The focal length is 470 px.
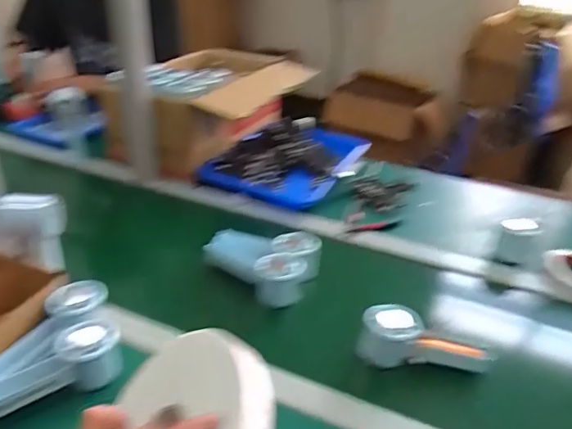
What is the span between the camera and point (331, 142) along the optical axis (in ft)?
3.477

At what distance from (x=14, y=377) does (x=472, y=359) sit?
1.701 ft

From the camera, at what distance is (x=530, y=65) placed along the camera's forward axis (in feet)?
6.202

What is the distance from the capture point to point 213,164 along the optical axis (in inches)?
36.98

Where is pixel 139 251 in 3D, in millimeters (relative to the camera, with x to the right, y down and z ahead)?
(-324, 82, 1029)

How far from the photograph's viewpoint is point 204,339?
0.333 m

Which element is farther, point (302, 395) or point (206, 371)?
point (302, 395)

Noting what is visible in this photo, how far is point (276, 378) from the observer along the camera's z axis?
1.776ft

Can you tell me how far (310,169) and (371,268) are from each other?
239 millimetres

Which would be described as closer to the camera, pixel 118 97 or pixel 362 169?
pixel 118 97

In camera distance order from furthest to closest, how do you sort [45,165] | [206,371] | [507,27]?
[507,27], [45,165], [206,371]

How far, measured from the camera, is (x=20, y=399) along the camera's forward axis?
0.483 meters

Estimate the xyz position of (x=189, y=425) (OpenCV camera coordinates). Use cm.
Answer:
(-5.6, 12.3, 27.2)

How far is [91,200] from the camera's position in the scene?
1.000 m

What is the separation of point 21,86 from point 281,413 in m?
1.049

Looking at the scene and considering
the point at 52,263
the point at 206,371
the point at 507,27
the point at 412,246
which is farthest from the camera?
the point at 507,27

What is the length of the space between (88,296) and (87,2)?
91.9 cm

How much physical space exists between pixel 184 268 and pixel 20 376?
523 millimetres

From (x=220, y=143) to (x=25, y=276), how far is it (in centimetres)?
51.9

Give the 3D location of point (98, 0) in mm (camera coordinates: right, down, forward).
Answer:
(-472, -539, 1169)

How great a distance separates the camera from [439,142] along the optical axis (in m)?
2.259

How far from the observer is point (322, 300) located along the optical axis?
3.307 feet
